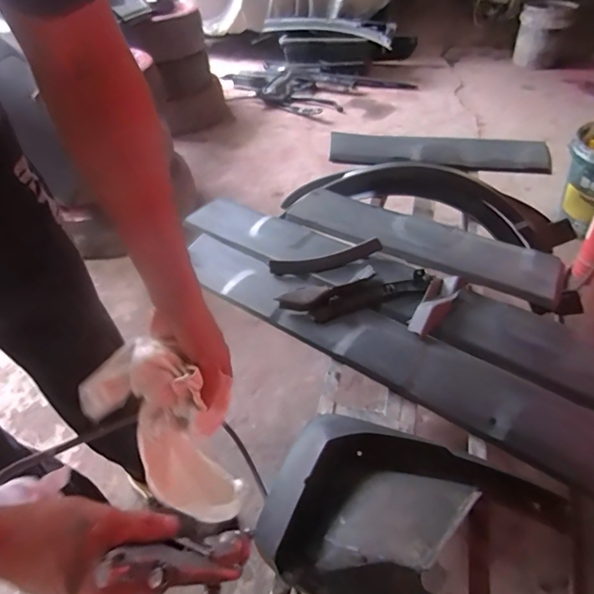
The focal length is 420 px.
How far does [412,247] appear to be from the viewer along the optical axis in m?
0.945

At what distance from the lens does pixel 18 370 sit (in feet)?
3.923

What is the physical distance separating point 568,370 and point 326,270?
1.551 ft

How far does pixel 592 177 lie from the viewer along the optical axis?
1.255 metres

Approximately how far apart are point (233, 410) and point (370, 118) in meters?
1.819

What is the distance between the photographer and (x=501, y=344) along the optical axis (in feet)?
2.443

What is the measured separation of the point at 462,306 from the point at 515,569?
504 mm

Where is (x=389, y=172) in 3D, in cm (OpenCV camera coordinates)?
(24.0, -32.3, 109.4)

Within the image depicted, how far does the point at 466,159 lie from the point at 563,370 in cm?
69.4

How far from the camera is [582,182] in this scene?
131.7 cm

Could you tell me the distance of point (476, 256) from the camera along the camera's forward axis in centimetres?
88.8

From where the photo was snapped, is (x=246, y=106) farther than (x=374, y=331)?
Yes

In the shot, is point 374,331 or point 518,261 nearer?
point 374,331

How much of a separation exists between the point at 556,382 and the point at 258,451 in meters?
0.607

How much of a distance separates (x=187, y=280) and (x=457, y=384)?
18.64 inches

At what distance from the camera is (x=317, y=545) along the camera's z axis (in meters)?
0.539

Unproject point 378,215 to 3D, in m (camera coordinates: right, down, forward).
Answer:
(0.196, -0.195, 1.012)

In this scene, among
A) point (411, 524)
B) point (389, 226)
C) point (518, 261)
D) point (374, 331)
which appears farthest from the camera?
point (389, 226)

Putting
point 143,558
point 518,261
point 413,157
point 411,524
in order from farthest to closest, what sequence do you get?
1. point 413,157
2. point 518,261
3. point 411,524
4. point 143,558

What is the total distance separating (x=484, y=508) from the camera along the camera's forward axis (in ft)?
1.945

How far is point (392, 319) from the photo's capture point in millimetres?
788

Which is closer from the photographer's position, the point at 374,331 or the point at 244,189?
the point at 374,331

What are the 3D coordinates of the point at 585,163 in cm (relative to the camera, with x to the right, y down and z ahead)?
(87.8, -40.5, 126.9)
